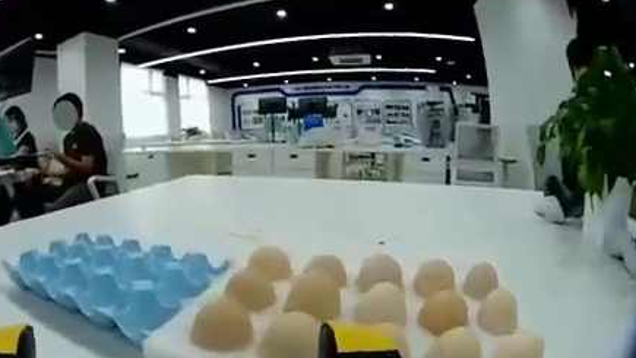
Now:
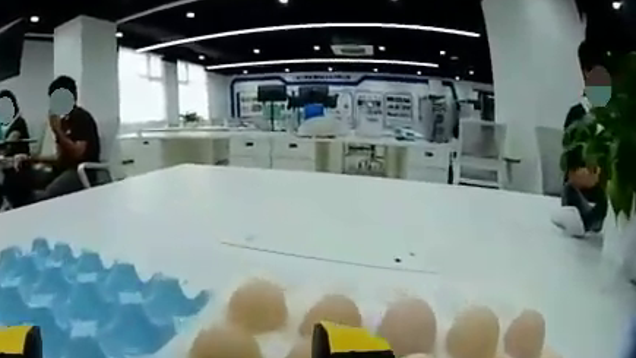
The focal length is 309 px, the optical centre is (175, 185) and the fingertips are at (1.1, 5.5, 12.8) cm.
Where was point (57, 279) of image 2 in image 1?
[109, 258]
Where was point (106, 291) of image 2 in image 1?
[151, 264]
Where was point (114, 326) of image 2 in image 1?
[165, 285]
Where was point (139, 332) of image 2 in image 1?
[184, 286]
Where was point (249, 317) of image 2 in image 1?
[263, 273]
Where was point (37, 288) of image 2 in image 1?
[95, 264]
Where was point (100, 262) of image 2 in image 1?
[139, 247]
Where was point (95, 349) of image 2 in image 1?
[153, 298]
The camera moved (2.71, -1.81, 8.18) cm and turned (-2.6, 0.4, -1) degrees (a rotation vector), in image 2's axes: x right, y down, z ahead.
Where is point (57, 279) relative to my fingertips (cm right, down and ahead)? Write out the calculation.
In image 1: (109, 258)
Lens distortion: too large to triangulate
Depth by eye ~ 23.9 cm
Right of the camera ~ -10.0 cm
Down from the camera ~ 8.0 cm
Offset = (right, down, depth) - fingertips = (-10.0, 8.0, 23.9) - (1.1, 5.5, 12.8) = (-11.1, 2.5, 11.1) cm
Between the fingers? no
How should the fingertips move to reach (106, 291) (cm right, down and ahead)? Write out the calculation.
In image 1: (151, 264)
Lens distortion: too large to triangulate
Depth by eye ~ 22.3 cm
Right of the camera ~ -5.4 cm
Down from the camera ~ 8.2 cm
Offset = (right, down, depth) - fingertips = (-5.4, 8.2, 22.3) - (1.1, 5.5, 12.8) = (-6.5, 2.7, 9.5) cm
Between the fingers? no
